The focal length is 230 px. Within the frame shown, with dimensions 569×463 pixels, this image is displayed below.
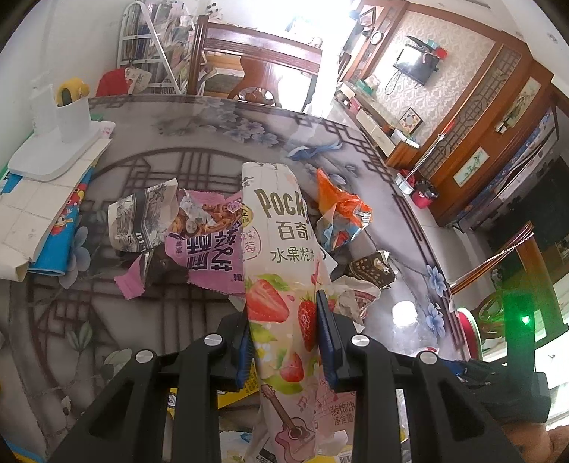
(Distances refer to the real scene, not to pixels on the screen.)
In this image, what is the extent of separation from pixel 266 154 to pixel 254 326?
0.357m

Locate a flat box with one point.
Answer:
[33,217]

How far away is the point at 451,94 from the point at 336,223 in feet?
9.186

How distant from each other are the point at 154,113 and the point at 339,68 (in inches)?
18.77

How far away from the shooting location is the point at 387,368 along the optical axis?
58 millimetres

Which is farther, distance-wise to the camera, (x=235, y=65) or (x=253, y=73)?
(x=235, y=65)

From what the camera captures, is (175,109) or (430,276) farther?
(175,109)

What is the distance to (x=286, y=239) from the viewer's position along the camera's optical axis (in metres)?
0.107

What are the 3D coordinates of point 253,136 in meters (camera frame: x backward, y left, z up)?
(-0.415, 0.060, 0.183)

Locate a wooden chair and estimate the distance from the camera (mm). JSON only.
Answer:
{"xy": [250, 64], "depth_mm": 476}

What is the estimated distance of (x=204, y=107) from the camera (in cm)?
43.9

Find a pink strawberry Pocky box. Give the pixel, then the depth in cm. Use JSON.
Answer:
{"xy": [283, 251], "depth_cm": 10.3}

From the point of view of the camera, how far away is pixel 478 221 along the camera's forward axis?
2.160 meters

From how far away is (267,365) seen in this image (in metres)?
0.080

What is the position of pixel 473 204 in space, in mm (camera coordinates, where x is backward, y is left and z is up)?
(-1800, -1992, 308)

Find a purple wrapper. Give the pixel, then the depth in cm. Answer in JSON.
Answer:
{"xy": [208, 247], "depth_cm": 17.2}

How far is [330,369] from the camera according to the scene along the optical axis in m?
0.067

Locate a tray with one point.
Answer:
(63, 139)

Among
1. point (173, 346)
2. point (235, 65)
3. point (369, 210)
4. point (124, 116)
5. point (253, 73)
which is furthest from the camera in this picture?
point (235, 65)

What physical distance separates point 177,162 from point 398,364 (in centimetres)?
35.8

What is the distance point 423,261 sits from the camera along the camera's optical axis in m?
0.372

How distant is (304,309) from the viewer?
0.307 feet
